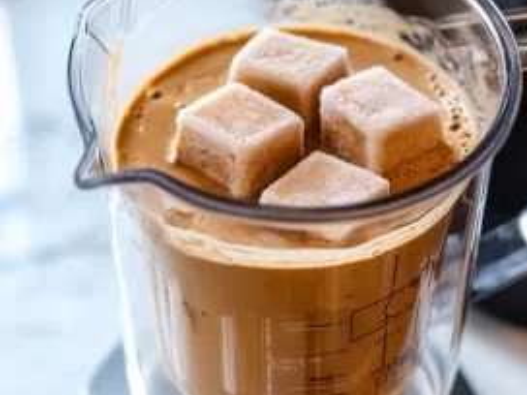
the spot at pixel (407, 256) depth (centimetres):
52
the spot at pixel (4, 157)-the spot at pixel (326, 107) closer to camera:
spot at pixel (326, 107)
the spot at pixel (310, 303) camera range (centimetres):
51
